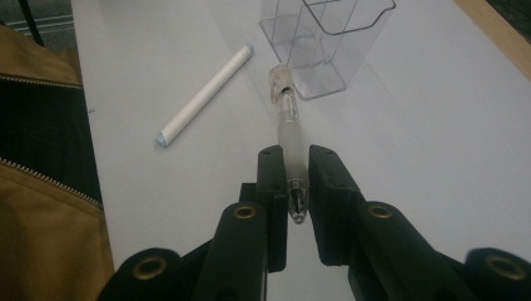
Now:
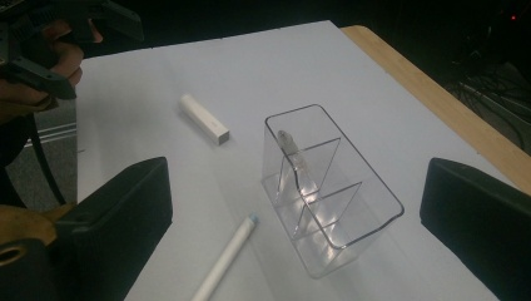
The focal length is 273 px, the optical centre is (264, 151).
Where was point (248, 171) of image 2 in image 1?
[246, 13]
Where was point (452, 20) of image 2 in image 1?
out of view
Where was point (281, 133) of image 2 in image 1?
out of view
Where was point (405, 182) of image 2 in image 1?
[399, 39]
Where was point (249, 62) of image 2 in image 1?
out of view
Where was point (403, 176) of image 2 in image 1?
[398, 34]
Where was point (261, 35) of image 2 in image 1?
out of view
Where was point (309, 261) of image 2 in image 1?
[301, 77]
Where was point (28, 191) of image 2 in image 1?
hidden
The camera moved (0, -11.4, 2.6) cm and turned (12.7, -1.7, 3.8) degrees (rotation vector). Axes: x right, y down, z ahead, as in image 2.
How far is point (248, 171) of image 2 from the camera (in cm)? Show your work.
Same point in image 1: (246, 13)
Lens distortion: small
Without the rotation = (246, 13) rotated by (-12.7, 1.7, -3.8) degrees = (249, 84)
Disparity in y = 84 - 171 = -87 px
Pixels from centre = 84 - 151 = -67 px
Depth = (focal length * move down - pixels from centre * move ahead) / disparity = (273 * (-11.4) - (-67) * 2.6) / (-87) = (-3112.2 - (-174.2)) / (-87) = -2938 / (-87) = 33.8 cm
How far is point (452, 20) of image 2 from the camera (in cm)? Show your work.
Same point in image 1: out of view, so can't triangulate
Depth by eye ≈ 129.3 cm
